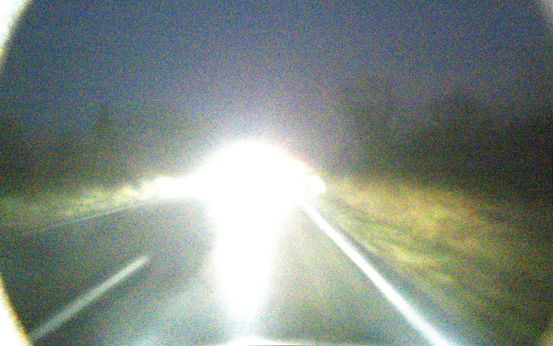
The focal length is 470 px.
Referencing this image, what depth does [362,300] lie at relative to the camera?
18.5 feet

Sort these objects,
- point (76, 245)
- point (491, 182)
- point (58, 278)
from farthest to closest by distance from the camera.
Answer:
1. point (491, 182)
2. point (76, 245)
3. point (58, 278)

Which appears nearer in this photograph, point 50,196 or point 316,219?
point 316,219

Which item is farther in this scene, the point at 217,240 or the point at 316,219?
the point at 316,219

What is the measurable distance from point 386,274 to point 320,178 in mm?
21950

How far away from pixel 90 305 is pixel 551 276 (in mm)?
6778

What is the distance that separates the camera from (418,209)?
632 inches

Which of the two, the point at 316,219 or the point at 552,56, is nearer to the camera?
the point at 552,56

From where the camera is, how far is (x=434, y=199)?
1521 cm

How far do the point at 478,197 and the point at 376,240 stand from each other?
3.14m

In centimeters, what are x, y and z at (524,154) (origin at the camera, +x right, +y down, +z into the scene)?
(505, -32, 965)

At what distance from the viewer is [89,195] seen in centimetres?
2384

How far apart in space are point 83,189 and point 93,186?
97.4 inches

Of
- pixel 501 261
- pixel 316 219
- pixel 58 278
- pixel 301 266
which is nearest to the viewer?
pixel 58 278

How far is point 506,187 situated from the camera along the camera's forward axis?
34.7 feet

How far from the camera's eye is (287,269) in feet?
23.9

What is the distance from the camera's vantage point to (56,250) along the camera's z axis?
877cm

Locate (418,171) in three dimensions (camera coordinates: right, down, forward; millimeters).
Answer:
(5223, 66, 17670)

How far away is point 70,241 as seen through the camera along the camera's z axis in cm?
992

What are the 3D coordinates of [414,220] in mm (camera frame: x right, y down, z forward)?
(4215, 1501, 14651)

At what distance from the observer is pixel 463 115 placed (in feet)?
44.4

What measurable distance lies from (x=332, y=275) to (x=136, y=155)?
28.2 metres

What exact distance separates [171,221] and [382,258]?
311 inches
